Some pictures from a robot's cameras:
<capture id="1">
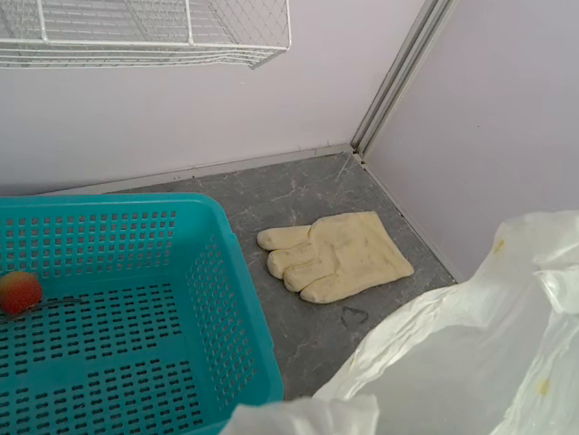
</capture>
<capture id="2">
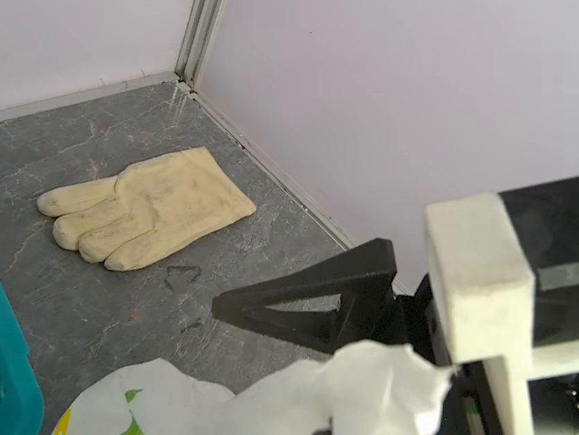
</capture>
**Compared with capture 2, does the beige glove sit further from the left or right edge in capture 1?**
left

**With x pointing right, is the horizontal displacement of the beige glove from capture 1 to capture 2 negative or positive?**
negative

